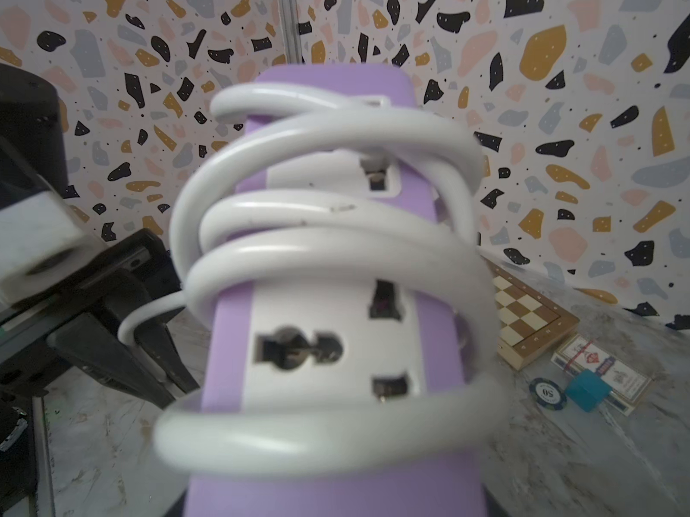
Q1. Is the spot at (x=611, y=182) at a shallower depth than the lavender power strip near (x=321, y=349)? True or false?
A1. False.

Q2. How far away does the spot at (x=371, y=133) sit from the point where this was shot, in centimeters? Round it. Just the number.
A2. 6

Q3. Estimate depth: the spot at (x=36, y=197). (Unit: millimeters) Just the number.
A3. 103

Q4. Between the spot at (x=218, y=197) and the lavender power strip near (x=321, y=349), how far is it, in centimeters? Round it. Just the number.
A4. 4

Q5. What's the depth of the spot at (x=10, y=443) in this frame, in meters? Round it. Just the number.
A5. 0.35

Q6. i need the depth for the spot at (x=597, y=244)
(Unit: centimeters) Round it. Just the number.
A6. 49

